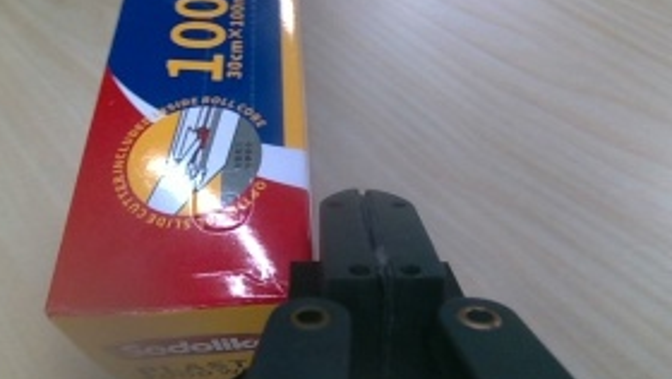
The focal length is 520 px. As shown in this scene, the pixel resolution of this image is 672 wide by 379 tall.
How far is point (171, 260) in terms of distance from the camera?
0.281ft

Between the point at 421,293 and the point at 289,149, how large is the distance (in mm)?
42

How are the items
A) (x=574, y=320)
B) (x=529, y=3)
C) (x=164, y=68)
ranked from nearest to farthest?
(x=164, y=68) → (x=574, y=320) → (x=529, y=3)

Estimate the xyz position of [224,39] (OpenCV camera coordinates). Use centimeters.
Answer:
(-3.1, -4.1, 14.2)

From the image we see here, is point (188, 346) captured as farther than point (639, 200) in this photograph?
No

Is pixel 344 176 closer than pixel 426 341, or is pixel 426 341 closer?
pixel 426 341

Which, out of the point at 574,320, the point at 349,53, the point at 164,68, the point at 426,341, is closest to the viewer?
the point at 426,341

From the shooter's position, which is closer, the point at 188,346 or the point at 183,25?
the point at 188,346

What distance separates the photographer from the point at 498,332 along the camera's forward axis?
0.221ft

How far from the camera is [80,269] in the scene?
84 mm

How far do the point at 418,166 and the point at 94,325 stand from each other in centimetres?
12.4

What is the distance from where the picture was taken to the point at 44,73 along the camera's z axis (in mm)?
203

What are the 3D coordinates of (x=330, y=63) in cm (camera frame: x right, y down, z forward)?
(-0.3, -5.1, 21.1)

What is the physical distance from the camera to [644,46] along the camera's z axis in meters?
0.223

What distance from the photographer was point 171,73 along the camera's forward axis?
0.127 meters

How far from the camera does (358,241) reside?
0.290 ft

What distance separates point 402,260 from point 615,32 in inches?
7.79

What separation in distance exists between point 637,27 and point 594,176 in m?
0.090

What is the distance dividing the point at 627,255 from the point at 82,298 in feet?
0.511

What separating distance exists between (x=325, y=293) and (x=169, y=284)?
0.094 ft

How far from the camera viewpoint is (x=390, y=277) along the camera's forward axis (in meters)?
0.077

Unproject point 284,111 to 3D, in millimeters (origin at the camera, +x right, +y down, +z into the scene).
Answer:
(-13, -19, 127)

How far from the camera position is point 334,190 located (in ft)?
0.576
